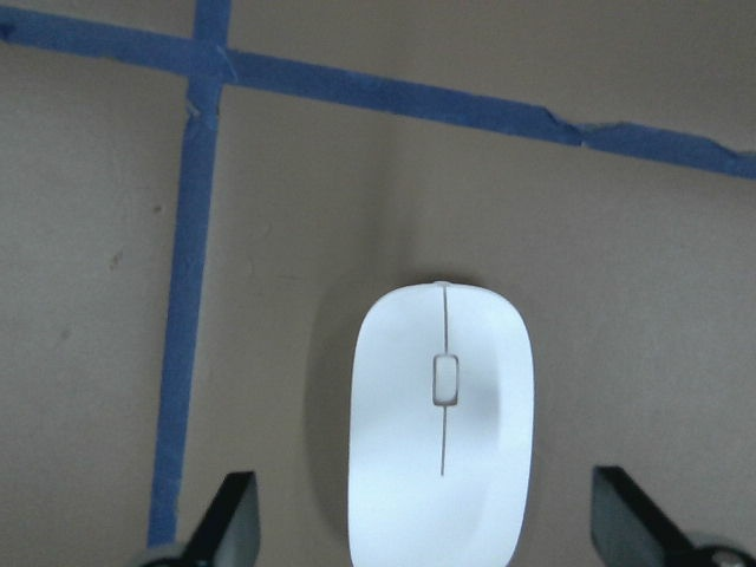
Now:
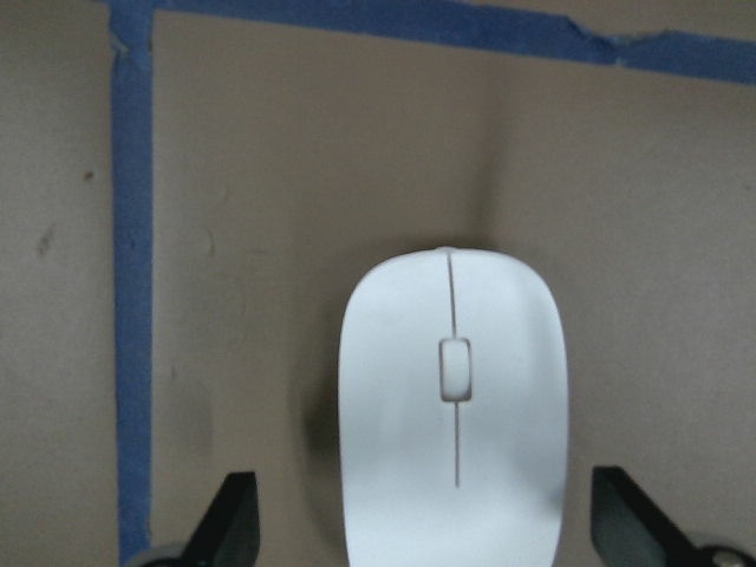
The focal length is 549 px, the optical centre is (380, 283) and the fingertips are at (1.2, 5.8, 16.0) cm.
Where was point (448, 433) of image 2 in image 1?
[437, 431]
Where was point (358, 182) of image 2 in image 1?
[374, 226]
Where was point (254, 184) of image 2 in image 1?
[291, 223]
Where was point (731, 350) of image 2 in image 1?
[668, 375]
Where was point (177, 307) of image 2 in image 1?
[219, 319]
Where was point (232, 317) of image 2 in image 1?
[263, 329]
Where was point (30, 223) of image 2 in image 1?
[104, 244]
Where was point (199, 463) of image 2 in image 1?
[225, 451]
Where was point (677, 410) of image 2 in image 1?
[623, 423]
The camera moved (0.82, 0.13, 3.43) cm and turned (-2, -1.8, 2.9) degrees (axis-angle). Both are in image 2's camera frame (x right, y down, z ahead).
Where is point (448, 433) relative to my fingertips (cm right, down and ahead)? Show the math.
In image 1: (437, 431)
Lens distortion: small
Corrected for the turn = (437, 431) rotated by (2, 1.8, -2.9) degrees = (461, 408)
Disparity in y = 408 - 433 = -25 px
Pixels from centre = 408 - 283 = 125 px
Depth = (focal length * move down - pixels from centre * move ahead) / disparity = (549 * 0.13 - 125 * 3.43) / (-25) = (71.37 - 428.75) / (-25) = -357.38 / (-25) = 14.3 cm
Right of the camera = (x - centre x) * depth / focal length = (448 - 380) * 14.3 / 549 = 1.8 cm
Down from the camera = (y - centre y) * depth / focal length = (433 - 283) * 14.3 / 549 = 3.9 cm
Offset = (right, down, depth) - fingertips = (1.8, 3.9, 14.3) - (1.2, 5.8, 16.0) = (0.6, -1.9, -1.7) cm
If I closed now, would that point be between the fingertips? no
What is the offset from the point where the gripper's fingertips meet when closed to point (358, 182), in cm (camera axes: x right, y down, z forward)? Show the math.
In image 1: (374, 226)
Lens distortion: small
Corrected for the turn = (374, 226) rotated by (2, 1.8, -2.9) degrees = (388, 206)
Disparity in x = 388 - 358 = 30 px
Pixels from centre = 388 - 380 = 8 px
Depth = (focal length * move right - pixels from centre * move ahead) / disparity = (549 * 0.82 - 8 * 3.43) / 30 = (450.18 - 27.44) / 30 = 422.74 / 30 = 14.1 cm
Right of the camera = (x - centre x) * depth / focal length = (358 - 380) * 14.1 / 549 = -0.6 cm
Down from the camera = (y - centre y) * depth / focal length = (182 - 283) * 14.1 / 549 = -2.6 cm
Offset = (right, down, depth) - fingertips = (-0.6, -2.6, 14.1) - (1.2, 5.8, 16.0) = (-1.8, -8.4, -1.9) cm
If I closed now, would that point be between the fingertips? no
